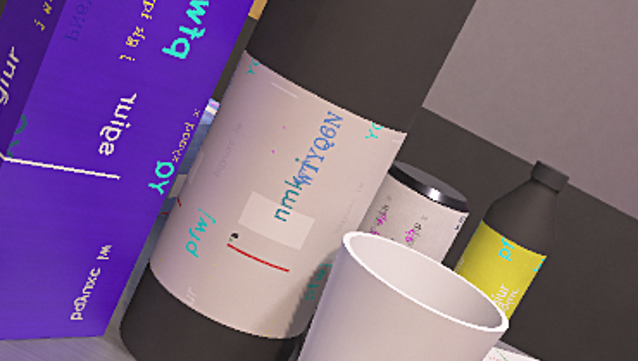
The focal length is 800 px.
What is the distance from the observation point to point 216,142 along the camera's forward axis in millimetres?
376

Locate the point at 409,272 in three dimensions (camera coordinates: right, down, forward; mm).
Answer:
(45, 46, 396)

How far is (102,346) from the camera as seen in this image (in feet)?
1.270

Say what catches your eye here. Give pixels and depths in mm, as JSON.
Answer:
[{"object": "bottle", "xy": [514, 239], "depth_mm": 625}]

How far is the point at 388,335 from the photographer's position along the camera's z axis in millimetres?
323

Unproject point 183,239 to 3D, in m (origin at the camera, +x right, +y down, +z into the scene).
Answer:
(-0.064, 0.028, 0.379)

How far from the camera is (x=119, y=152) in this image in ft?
1.145

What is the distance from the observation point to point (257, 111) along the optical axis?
36.1 cm

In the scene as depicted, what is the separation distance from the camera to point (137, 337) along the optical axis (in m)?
0.391

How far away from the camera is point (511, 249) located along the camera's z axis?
2.055 feet

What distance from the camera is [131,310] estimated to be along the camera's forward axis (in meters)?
0.401
